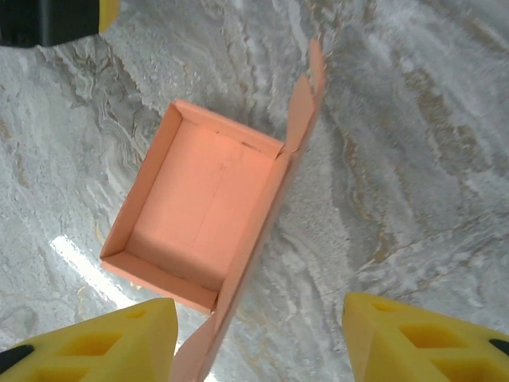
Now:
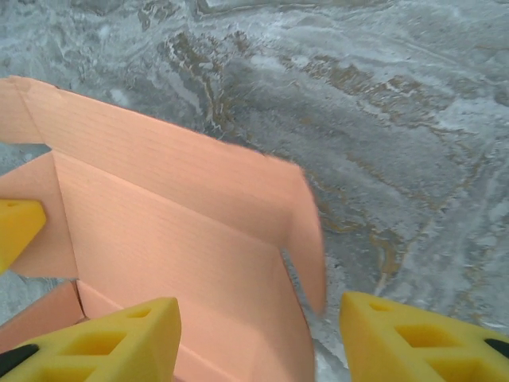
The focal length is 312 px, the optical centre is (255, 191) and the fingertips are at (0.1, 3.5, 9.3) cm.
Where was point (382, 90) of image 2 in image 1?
[448, 131]
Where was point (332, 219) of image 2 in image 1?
[361, 208]
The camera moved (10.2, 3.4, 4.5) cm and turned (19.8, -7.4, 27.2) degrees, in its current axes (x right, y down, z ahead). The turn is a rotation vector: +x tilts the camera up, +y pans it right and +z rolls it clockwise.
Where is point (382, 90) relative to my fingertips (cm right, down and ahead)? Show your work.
Same point in image 1: (448, 131)
Lens distortion: small
With the camera's turn undone = (448, 131) rotated by (-19.8, 7.4, -27.2) degrees = (468, 142)
Shift in x = 468 - 382 = 86 px
Pixels from centre = 468 - 255 = 213 px
Depth = (focal length × move right - pixels from centre × move ahead) / shift = (312 × 10.2 - 213 × 4.5) / 86 = (3182.4 - 958.5) / 86 = 2223.9 / 86 = 25.9 cm
Right of the camera = (x - centre x) × depth / focal length = (382 - 255) × 25.9 / 312 = 10.5 cm
Down from the camera = (y - centre y) × depth / focal length = (90 - 191) × 25.9 / 312 = -8.4 cm
Offset = (right, down, depth) - fingertips = (10.5, -8.4, 25.9) - (0.1, 3.5, 9.3) = (10.4, -11.9, 16.6) cm
Between the fingers? no
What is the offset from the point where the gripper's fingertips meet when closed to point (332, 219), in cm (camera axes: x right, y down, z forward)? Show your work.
Same point in image 1: (361, 208)
Lens distortion: small
With the camera's turn undone = (361, 208) rotated by (-19.8, 7.4, -27.2) degrees = (437, 254)
Shift in x = 437 - 332 = 105 px
Pixels from centre = 437 - 255 = 182 px
Depth = (focal length × move right - pixels from centre × move ahead) / shift = (312 × 10.2 - 182 × 4.5) / 105 = (3182.4 - 819) / 105 = 2363.4 / 105 = 22.5 cm
Right of the camera = (x - centre x) × depth / focal length = (332 - 255) × 22.5 / 312 = 5.6 cm
Down from the camera = (y - centre y) × depth / focal length = (219 - 191) × 22.5 / 312 = 2.0 cm
Offset = (right, down, depth) - fingertips = (5.6, 2.0, 22.5) - (0.1, 3.5, 9.3) = (5.5, -1.5, 13.2) cm
Between the fingers? no
